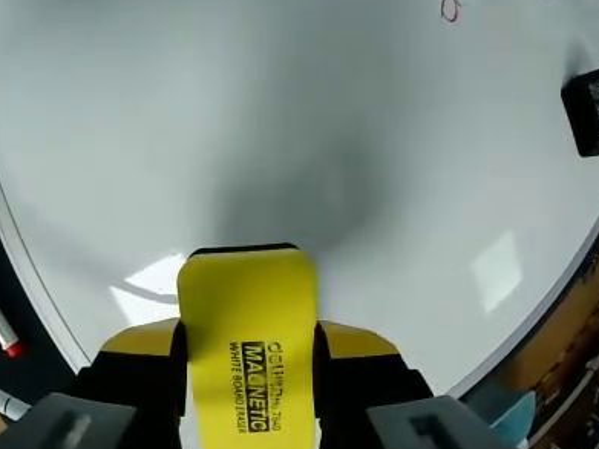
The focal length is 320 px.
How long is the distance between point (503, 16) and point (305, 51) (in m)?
0.20

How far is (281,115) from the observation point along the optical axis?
6.69 inches

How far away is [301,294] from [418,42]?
18.5 centimetres

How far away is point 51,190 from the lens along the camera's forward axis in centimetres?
14.7

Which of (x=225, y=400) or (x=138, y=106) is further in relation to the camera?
(x=138, y=106)

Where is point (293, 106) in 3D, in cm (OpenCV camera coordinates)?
(-0.2, -6.5, 17.1)

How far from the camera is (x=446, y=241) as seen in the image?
0.650 ft

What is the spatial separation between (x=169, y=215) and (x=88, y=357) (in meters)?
0.11

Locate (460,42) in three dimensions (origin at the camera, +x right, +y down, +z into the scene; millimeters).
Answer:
(126, -128, 192)

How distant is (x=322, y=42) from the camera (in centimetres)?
17.1

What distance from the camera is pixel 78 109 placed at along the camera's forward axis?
14.6cm

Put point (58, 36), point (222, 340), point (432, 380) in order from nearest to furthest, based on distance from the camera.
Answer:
point (222, 340) → point (58, 36) → point (432, 380)

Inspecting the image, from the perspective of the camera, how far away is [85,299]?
156 mm

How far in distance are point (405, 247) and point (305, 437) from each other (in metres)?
0.12

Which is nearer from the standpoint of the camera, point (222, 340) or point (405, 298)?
point (222, 340)

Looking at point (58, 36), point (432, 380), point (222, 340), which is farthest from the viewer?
point (432, 380)

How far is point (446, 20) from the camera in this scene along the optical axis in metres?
0.19

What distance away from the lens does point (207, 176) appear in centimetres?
16.5

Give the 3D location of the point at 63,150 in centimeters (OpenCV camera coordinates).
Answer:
(-13.5, -3.9, 14.6)

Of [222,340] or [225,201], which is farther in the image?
[225,201]

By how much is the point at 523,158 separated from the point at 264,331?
0.772 ft

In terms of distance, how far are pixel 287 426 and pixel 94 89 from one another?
195 millimetres

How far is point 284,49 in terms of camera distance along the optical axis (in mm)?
167
